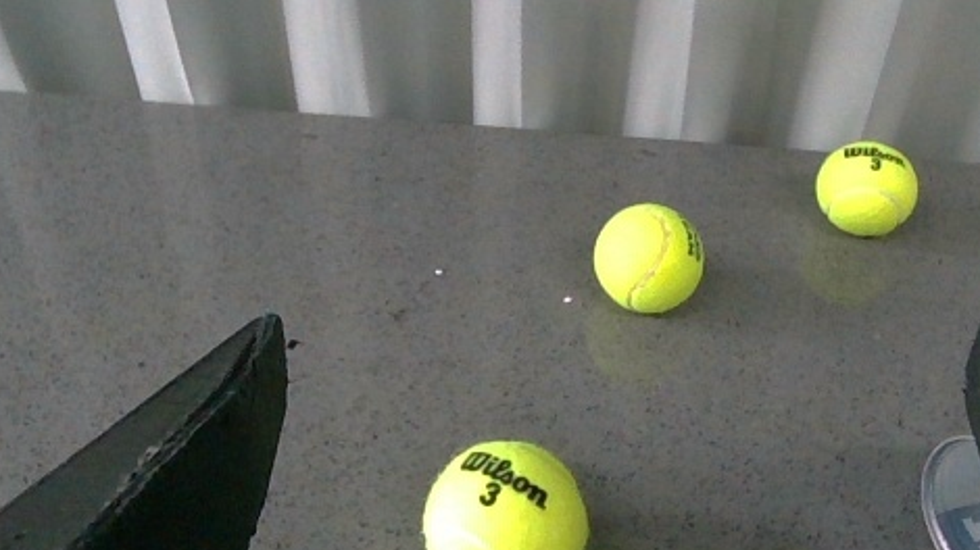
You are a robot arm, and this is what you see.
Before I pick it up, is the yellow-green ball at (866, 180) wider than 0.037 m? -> yes
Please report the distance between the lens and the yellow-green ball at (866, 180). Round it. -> approximately 58 cm
